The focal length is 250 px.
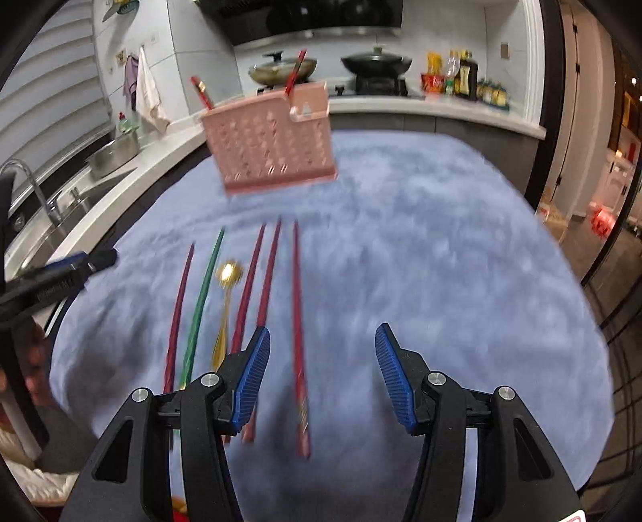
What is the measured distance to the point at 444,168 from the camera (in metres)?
0.348

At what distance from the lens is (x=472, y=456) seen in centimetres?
10.1

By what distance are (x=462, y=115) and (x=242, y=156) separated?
31.63 inches

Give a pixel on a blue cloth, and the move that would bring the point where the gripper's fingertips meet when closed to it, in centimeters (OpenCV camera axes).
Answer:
[441, 240], offset (12.1, -6.6, 10.5)

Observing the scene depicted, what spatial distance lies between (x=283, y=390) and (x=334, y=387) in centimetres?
3.5

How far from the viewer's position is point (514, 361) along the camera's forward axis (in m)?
0.136

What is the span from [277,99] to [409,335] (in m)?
0.306

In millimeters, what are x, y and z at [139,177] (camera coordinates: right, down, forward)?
(-437, -222, 447)

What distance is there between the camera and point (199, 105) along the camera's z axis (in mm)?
794

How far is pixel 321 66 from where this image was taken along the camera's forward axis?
1018 mm

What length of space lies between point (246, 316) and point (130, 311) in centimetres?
15.6

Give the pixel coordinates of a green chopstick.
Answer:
[202,297]

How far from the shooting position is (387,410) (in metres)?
0.138

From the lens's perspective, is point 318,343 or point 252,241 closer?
point 318,343

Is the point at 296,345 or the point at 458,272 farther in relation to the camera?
the point at 458,272

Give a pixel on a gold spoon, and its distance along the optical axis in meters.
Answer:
(228,273), 0.230 meters

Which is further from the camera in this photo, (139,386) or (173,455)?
(139,386)

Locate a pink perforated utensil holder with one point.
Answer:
[273,140]

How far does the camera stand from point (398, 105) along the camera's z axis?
0.688m

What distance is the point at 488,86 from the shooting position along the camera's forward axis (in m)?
0.760

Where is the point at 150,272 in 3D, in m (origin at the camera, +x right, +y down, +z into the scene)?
(-0.216, 0.003, 0.258)
